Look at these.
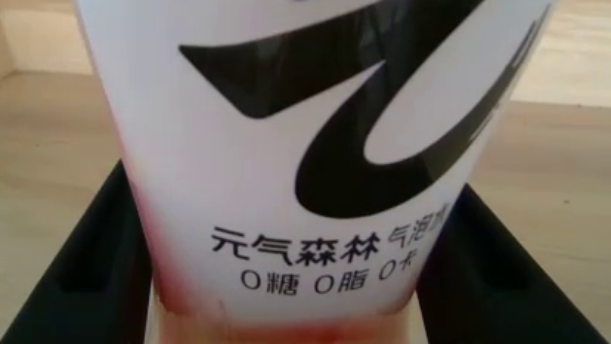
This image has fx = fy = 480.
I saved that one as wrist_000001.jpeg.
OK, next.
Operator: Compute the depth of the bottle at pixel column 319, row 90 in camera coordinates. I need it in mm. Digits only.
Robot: 56
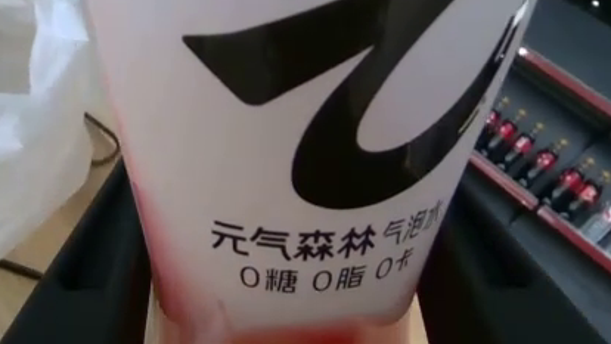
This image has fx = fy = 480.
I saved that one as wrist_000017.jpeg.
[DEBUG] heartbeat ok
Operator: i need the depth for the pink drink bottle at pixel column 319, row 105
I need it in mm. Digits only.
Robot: 57
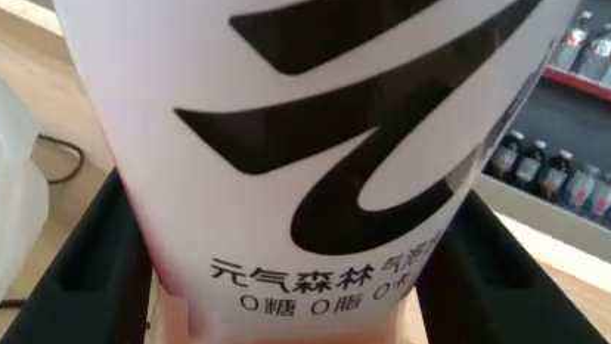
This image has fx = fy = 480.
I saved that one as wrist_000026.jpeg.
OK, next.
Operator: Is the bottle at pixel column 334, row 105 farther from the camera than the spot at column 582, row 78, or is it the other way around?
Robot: spot at column 582, row 78
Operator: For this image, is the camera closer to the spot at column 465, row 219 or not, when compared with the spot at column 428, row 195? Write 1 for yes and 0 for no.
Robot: 0
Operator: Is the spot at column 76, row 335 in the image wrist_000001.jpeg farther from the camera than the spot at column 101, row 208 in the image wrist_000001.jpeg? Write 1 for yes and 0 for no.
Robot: 0
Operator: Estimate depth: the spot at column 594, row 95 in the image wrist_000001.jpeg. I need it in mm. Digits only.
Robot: 517
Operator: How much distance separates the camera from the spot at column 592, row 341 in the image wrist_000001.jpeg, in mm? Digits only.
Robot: 76
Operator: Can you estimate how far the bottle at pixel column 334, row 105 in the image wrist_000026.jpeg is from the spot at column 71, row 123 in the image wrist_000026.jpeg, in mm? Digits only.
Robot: 587
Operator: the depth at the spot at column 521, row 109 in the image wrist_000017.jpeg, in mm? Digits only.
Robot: 1809
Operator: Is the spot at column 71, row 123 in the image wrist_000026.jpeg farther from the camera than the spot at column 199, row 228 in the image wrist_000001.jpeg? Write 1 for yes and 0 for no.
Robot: 1
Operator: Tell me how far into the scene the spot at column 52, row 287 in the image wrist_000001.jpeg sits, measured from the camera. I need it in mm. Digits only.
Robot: 73
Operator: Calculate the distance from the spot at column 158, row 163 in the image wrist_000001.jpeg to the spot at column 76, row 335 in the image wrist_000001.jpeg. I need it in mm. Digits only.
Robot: 28
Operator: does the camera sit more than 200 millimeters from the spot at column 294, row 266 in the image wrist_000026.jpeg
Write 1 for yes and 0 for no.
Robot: 0
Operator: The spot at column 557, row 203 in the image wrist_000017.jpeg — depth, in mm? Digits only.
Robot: 1708
